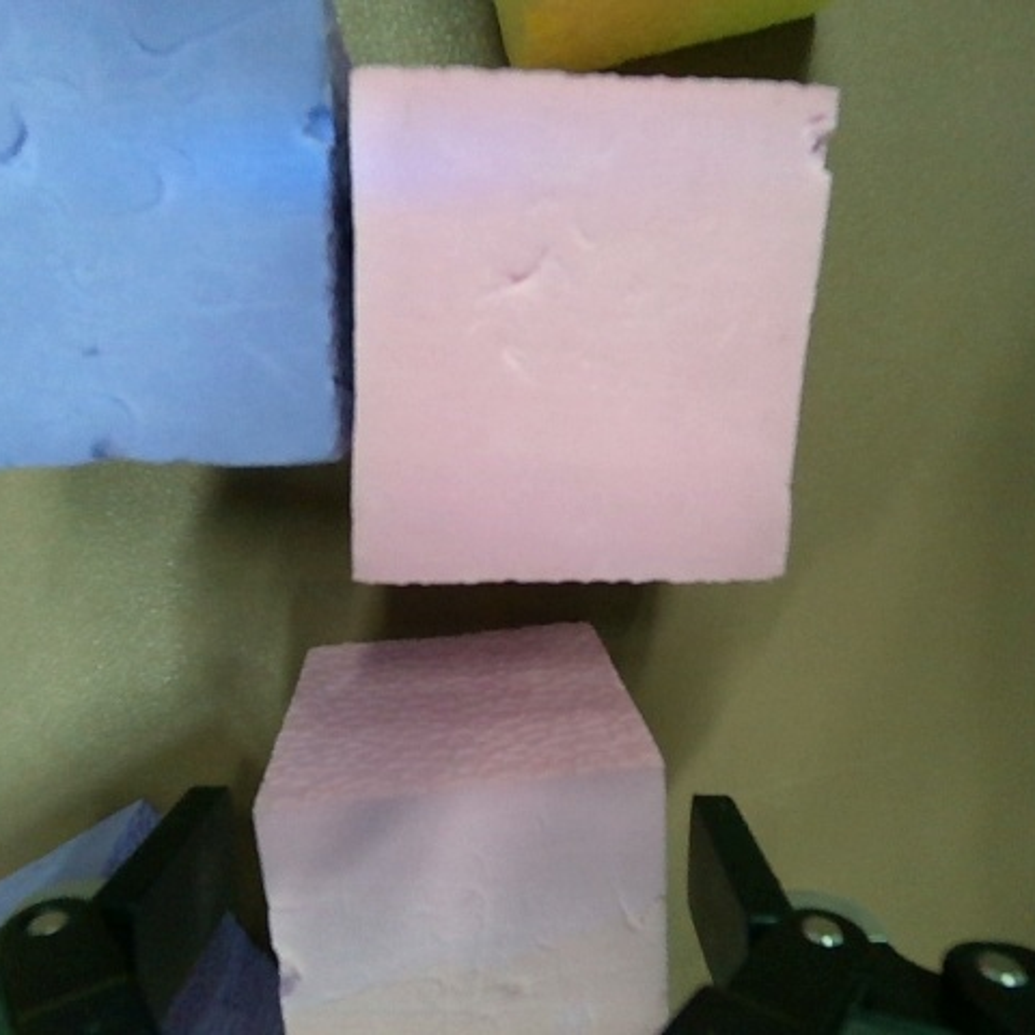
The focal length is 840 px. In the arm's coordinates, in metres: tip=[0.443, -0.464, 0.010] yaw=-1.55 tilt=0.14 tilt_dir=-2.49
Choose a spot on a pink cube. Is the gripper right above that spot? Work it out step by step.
Pink cube: at (464, 863)
Spot straight below the gripper: (460, 842)
Error right in the picture: about 0.000 m
Error up in the picture: about 0.022 m (measured parallel to the ground, though from here the point appears below the landing spot)
Picture right, in the arm's axes = (cos(yaw), sin(yaw)) = (cos(-1.55), sin(-1.55)) = (0.021, -1.000)
Picture up, in the arm's axes = (-sin(yaw), cos(yaw)) = (1.000, 0.021)
Move = error right * picture right + error up * picture up = 0.000 * (0.021, -1.000) + 0.022 * (1.000, 0.021) = (0.022, 0.000) m
Goal = tip + move = (0.443, -0.464) + (0.022, 0.000) = (0.465, -0.464) m
Distance to move = sqrt(0.022^2 + 0.000^2) = 0.022 m
Lined up (within 0.02 m)? 0.022 >= 0.02, so no
